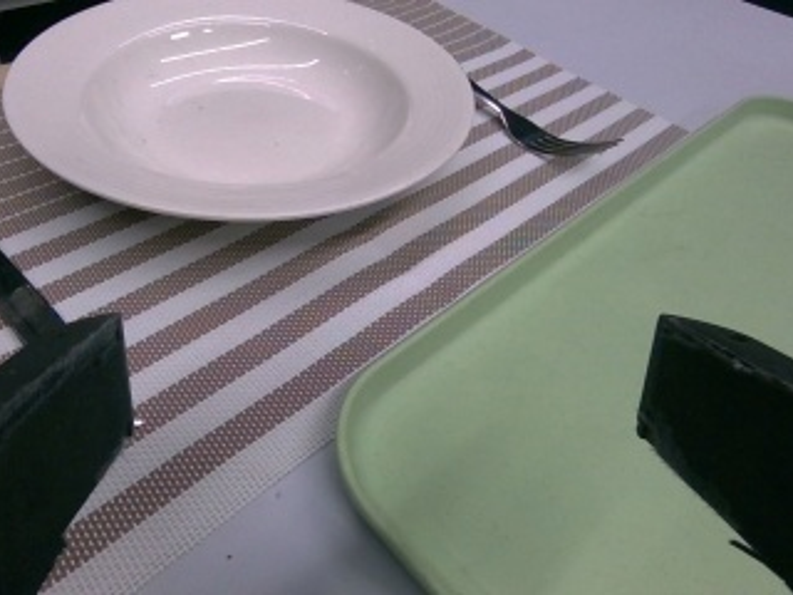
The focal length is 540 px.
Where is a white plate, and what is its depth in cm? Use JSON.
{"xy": [226, 110], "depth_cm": 27.7}
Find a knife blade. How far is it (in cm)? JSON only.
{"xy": [21, 303], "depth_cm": 19.4}
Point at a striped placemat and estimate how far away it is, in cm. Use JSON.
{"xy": [261, 306], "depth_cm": 20.4}
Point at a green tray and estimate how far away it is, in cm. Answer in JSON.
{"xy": [516, 497], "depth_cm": 16.3}
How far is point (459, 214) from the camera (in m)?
0.251
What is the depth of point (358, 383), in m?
0.169
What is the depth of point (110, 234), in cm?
22.3
